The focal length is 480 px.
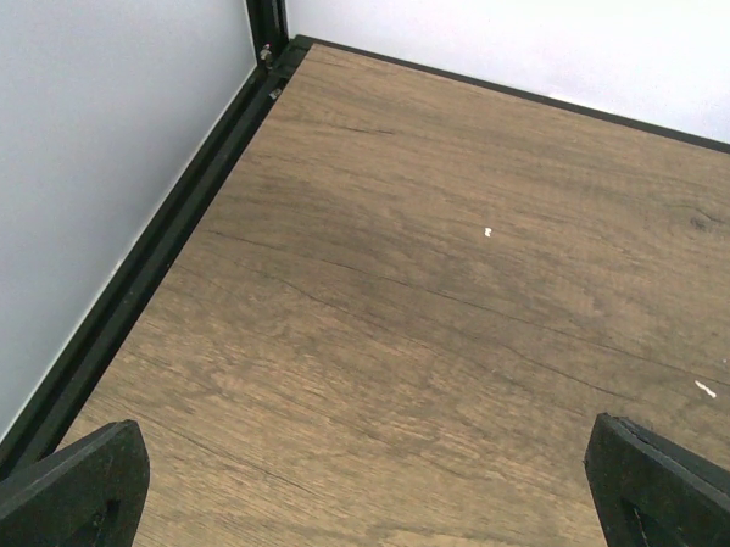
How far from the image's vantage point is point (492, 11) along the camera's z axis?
42.9cm

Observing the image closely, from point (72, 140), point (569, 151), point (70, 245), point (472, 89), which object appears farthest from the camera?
point (472, 89)

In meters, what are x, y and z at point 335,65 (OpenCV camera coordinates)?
(-0.029, -0.204, 0.467)

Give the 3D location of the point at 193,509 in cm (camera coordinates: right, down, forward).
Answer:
(-9.9, 13.6, 27.3)

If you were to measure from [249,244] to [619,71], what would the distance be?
0.369 metres

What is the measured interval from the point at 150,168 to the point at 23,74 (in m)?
0.137

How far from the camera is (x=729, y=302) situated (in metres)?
0.354

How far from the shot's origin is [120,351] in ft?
1.040

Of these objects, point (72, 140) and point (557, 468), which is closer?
point (557, 468)

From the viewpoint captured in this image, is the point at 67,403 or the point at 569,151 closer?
the point at 67,403

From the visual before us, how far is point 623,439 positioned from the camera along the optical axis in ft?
0.270

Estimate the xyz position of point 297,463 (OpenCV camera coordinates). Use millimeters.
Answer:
(-41, 115, 288)

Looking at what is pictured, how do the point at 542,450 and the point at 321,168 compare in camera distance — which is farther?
the point at 321,168

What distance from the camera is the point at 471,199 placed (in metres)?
0.392

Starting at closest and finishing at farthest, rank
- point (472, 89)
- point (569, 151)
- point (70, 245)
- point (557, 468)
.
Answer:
point (557, 468), point (70, 245), point (569, 151), point (472, 89)

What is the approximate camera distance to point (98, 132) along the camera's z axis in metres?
0.339

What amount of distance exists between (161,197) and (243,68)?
0.175m

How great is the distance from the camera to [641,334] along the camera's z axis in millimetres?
338

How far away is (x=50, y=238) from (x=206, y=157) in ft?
0.547

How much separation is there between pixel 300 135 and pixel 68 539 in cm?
37.8

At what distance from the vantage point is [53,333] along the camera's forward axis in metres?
0.349

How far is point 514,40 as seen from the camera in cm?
44.5

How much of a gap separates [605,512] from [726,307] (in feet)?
1.136
